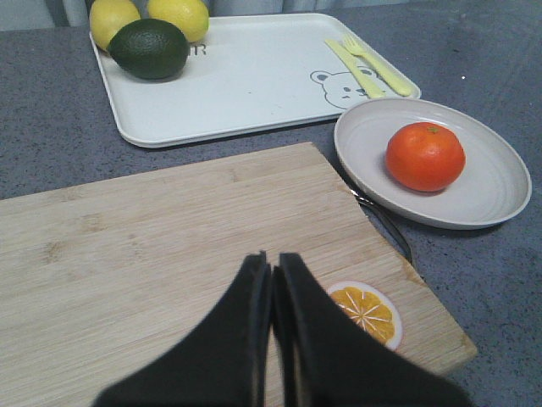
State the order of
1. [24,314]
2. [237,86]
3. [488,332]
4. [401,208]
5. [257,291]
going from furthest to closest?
[237,86] → [401,208] → [488,332] → [24,314] → [257,291]

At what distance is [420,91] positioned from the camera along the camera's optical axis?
56.8 centimetres

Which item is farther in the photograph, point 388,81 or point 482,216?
point 388,81

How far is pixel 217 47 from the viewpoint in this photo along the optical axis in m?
0.577

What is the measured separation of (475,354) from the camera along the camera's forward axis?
0.281m

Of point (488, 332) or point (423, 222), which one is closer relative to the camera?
point (488, 332)

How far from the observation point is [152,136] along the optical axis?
0.418m

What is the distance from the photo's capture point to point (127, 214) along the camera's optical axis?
12.93 inches

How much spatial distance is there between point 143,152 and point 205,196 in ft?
0.313

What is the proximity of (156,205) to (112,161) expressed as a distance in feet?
0.274

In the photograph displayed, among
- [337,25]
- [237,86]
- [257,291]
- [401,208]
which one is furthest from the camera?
[337,25]

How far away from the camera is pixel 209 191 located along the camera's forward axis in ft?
1.177

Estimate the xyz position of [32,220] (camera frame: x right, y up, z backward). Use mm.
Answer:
(-178, -26, -311)

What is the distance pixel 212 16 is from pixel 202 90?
0.809 feet

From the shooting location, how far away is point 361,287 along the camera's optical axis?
30.4 cm

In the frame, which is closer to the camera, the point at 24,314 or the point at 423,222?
the point at 24,314

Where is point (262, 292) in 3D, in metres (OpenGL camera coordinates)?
(-0.002, -0.026, -0.101)

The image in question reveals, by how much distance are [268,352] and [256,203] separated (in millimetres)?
156

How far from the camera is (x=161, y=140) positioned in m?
0.399

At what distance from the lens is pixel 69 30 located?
21.92 inches

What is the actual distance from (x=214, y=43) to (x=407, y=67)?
0.285 meters

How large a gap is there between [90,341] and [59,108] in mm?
275

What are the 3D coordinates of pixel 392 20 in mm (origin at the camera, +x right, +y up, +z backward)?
(216, 293, -749)
